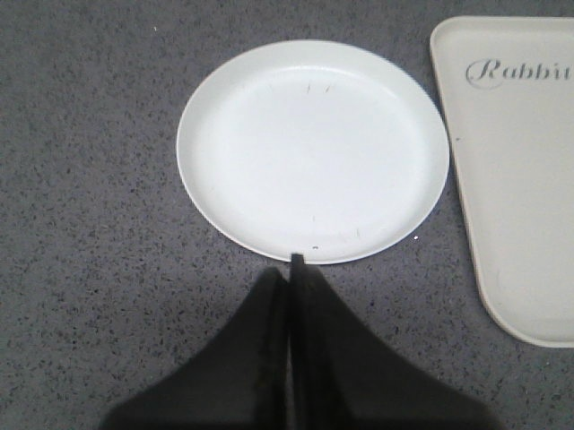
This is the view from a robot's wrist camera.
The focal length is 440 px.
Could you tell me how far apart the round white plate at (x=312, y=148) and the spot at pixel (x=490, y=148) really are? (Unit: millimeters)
128 mm
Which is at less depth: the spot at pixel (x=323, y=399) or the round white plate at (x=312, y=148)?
The spot at pixel (x=323, y=399)
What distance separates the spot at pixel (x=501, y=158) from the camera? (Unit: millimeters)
315 mm
